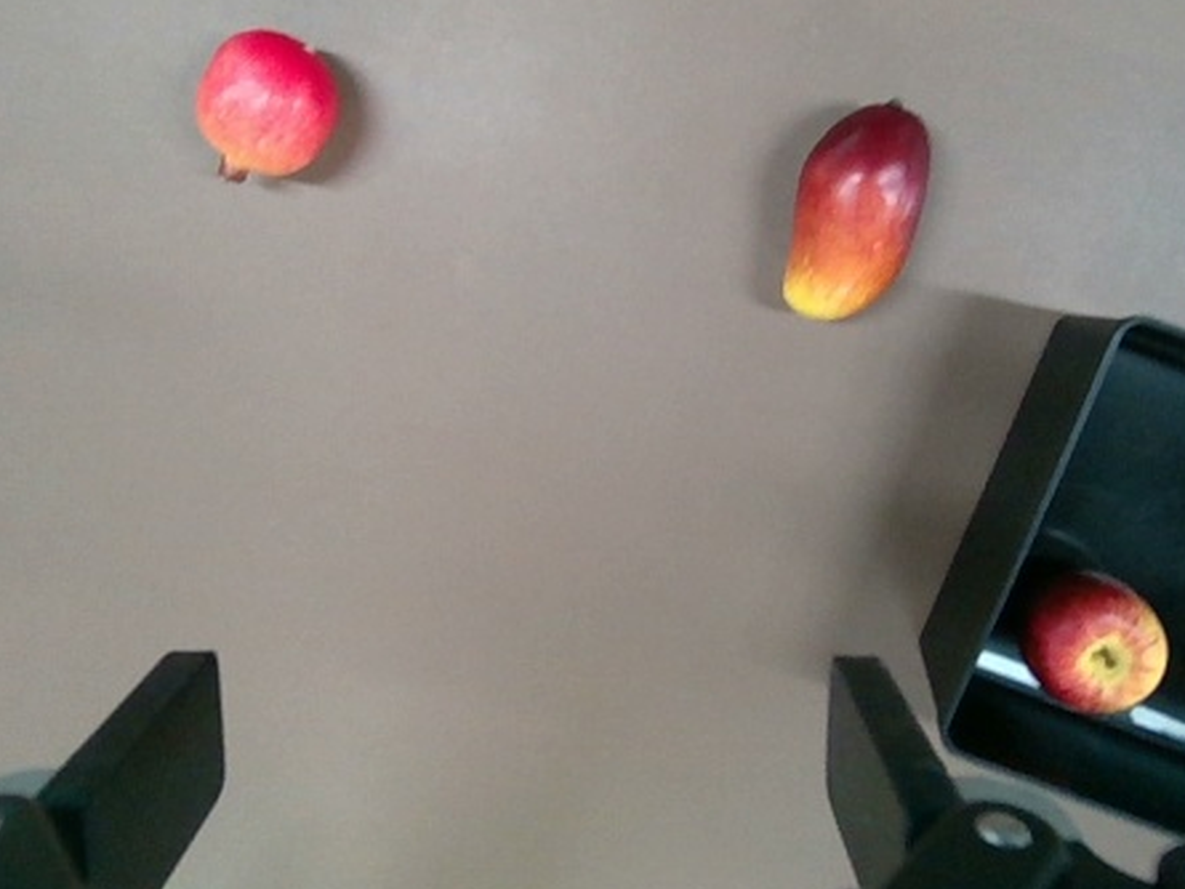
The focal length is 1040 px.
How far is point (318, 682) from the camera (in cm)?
66.7
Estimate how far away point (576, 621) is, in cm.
64.3
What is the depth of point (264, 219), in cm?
63.1
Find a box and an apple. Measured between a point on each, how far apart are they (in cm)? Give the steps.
Box: at (1010, 515), depth ~ 54.9 cm
Apple: at (1101, 642), depth ~ 55.1 cm
Offset across the image ~ 8.6 cm
Depth offset = 55.1 - 54.9 = 0.2 cm
Distance = sqrt(offset across the image**2 + depth offset**2) = sqrt(8.6**2 + 0.2**2) = 8.6 cm
